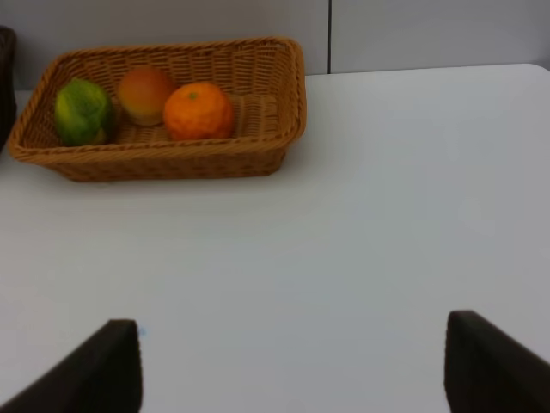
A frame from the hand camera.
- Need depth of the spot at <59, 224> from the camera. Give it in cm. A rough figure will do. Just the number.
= 53
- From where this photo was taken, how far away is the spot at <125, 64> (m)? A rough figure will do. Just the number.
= 0.63
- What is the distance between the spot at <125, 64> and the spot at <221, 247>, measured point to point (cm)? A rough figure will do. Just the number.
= 28
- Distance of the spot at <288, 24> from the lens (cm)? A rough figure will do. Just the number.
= 63
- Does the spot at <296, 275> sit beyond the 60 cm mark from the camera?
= no
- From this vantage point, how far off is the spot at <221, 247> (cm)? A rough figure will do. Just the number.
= 49
